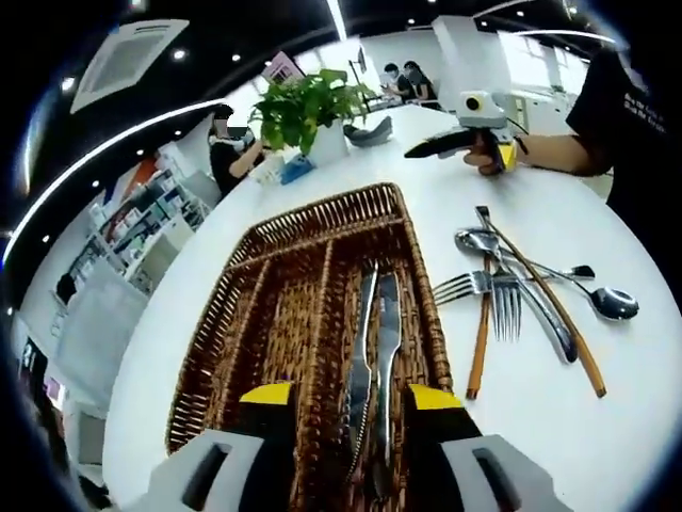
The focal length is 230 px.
### Which is closer to the camera if you compare the spot at pixel 440,180 and the spot at pixel 224,367?
the spot at pixel 224,367

### What's the depth of the spot at pixel 395,459 in this frame, in centimeters? Roughly is fine. Don't use digits.
twelve centimetres

### How far off is the spot at pixel 185,161 from whoever took this picture, in centimeters? Roughly is fine. Don't use digits.
three hundred fifty-three centimetres

